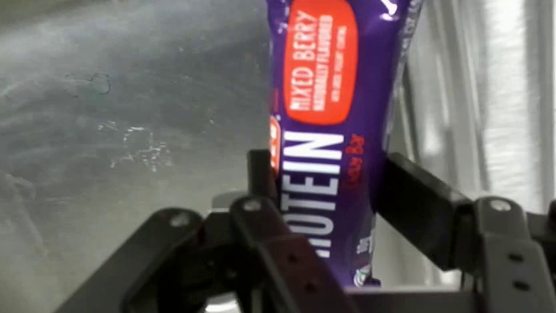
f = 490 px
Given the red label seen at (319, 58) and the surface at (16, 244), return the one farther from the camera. the surface at (16, 244)
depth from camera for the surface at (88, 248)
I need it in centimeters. ~42 centimeters
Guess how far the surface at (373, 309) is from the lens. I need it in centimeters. ~9 centimeters
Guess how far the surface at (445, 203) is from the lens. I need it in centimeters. ~14 centimeters
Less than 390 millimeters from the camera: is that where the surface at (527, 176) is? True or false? true
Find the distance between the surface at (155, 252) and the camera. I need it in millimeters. ~106 millimeters
